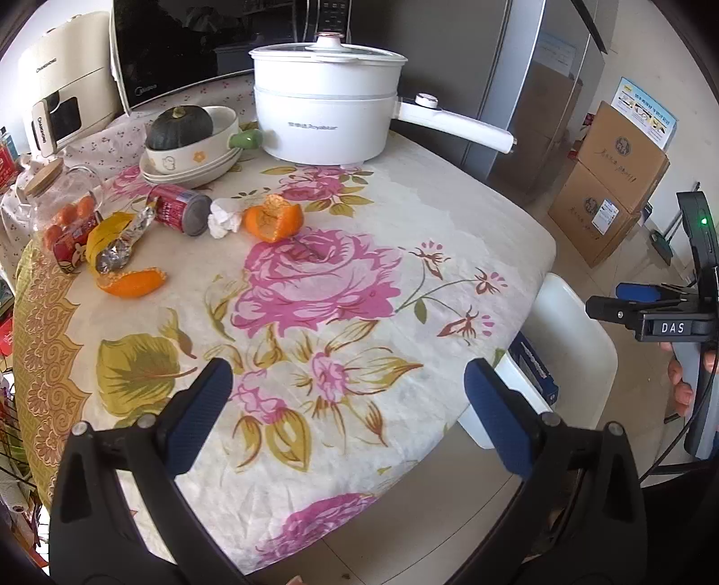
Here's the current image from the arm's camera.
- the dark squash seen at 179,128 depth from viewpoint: 0.277 m.
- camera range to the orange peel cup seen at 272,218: 0.265 m.
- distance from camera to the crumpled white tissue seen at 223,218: 0.262 m.
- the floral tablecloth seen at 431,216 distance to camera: 0.342 m.
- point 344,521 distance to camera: 0.162 m.
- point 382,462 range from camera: 0.173 m.
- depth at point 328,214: 0.325 m.
